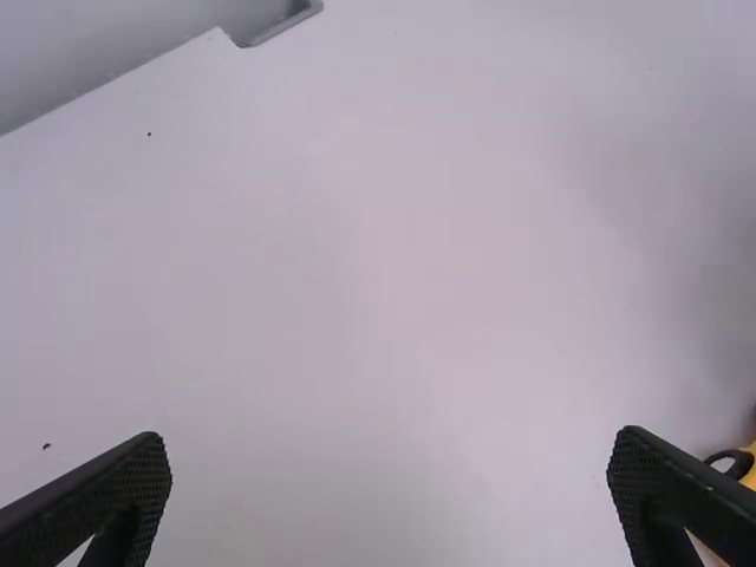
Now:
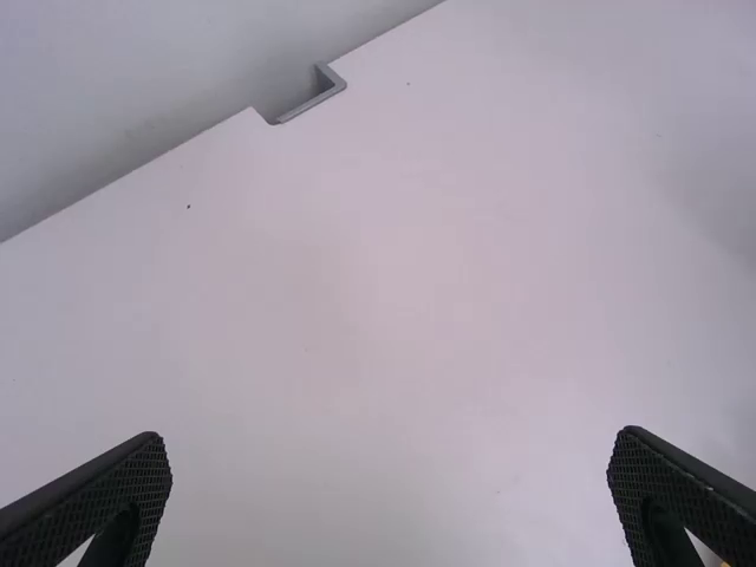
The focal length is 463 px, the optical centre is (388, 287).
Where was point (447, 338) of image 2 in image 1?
[423, 276]
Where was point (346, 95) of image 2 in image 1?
[322, 18]
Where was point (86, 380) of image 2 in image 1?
[41, 314]
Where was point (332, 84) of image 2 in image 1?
[307, 4]
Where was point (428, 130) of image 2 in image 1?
[410, 60]
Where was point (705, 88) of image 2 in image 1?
[702, 25]
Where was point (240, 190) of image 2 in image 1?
[207, 118]
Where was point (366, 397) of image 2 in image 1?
[338, 335]
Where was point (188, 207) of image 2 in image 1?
[150, 134]
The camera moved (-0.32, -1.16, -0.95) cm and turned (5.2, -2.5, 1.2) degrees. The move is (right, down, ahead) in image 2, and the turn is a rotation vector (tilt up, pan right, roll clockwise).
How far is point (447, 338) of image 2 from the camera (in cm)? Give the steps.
Same point in image 1: (423, 276)
Lens distortion: small
Corrected for the turn = (423, 276) rotated by (-5.2, 2.5, -1.2) degrees = (444, 317)
Parallax in y = 317 − 338 = -21 px
Pixels from centre = 317 − 287 = 30 px
Depth = (focal length × move down − pixels from centre × move ahead) ÷ parallax = (463 × (-1.16) − 30 × (-0.95)) ÷ (-21) = (-537.08 − (-28.5)) ÷ (-21) = -508.58 ÷ (-21) = 24.2 cm
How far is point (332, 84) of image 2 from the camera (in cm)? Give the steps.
Same point in image 1: (307, 4)
Lens distortion: small
Corrected for the turn = (307, 4) rotated by (-5.2, 2.5, -1.2) degrees = (326, 62)
Parallax in y = 62 − 84 = -22 px
Pixels from centre = 62 − 287 = -225 px
Depth = (focal length × move down − pixels from centre × move ahead) ÷ parallax = (463 × (-1.16) − (-225) × (-0.95)) ÷ (-22) = (-537.08 − 213.75) ÷ (-22) = -750.83 ÷ (-22) = 34.1 cm
